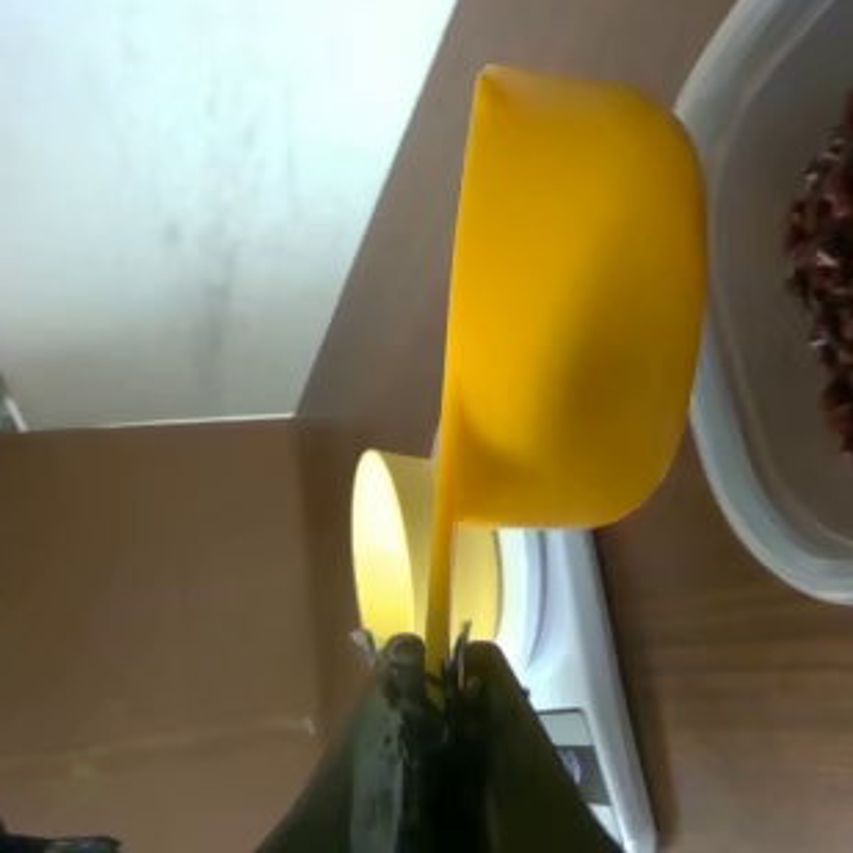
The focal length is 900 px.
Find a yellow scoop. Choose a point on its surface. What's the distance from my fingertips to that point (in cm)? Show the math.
Where the fingertips would meet: at (453, 684), depth ≈ 9.5 cm
Yellow scoop: at (583, 255), depth ≈ 10.8 cm
Ahead = object depth − fingertip depth = 10.8 − 9.5 = 1.3 cm
Right of the fingertips ≈ 1.6 cm
Down from the fingertips ≈ -4.7 cm
Straight-line distance = √(ahead² + right² + down²) = √(1.3² + 1.6² + (-4.7)²) = 5.1 cm
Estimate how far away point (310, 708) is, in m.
1.170
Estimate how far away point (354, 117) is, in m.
0.676
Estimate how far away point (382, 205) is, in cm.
76.9
